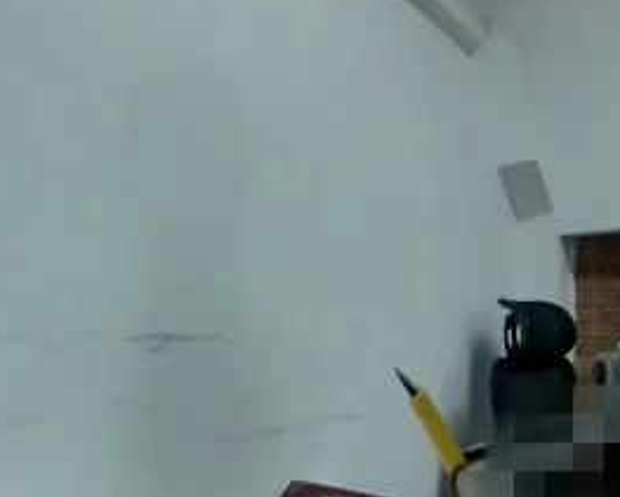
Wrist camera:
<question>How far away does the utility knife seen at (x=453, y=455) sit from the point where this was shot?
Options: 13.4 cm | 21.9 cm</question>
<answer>21.9 cm</answer>
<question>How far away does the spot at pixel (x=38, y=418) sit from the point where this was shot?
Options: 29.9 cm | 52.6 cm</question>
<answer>29.9 cm</answer>
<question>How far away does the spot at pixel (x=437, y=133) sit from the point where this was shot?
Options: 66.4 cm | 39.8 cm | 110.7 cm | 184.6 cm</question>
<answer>110.7 cm</answer>
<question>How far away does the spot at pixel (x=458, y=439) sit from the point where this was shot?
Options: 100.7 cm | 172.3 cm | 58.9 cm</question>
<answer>100.7 cm</answer>
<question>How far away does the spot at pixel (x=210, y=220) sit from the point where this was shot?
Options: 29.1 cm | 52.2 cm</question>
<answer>52.2 cm</answer>
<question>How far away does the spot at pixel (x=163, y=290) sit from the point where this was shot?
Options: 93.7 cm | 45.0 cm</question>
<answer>45.0 cm</answer>
